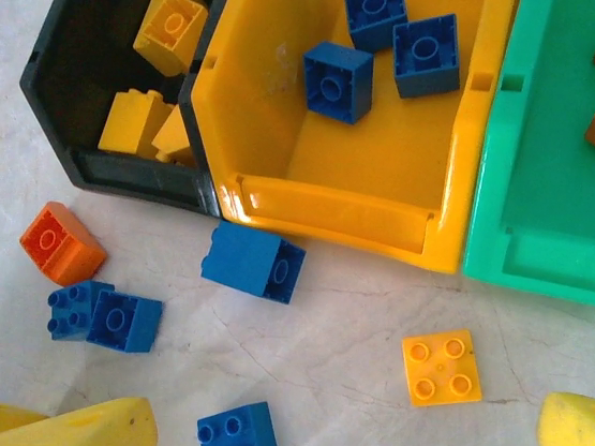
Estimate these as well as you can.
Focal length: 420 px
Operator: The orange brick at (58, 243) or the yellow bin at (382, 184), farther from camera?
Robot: orange brick
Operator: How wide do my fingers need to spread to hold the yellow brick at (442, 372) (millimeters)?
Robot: 31
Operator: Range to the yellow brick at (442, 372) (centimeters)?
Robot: 19.1
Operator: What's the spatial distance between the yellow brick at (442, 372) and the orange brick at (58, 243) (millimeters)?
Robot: 251
